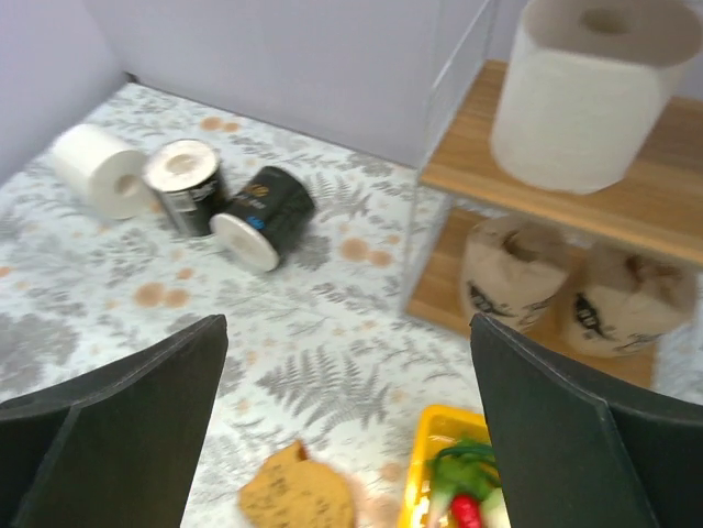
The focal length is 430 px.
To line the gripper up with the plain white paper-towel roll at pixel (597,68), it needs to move 145 mm to the right.
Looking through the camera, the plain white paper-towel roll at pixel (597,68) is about 252 mm away.
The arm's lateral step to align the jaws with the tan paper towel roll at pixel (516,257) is 172 mm to the right.
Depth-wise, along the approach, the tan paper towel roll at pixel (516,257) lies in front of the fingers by 216 mm.
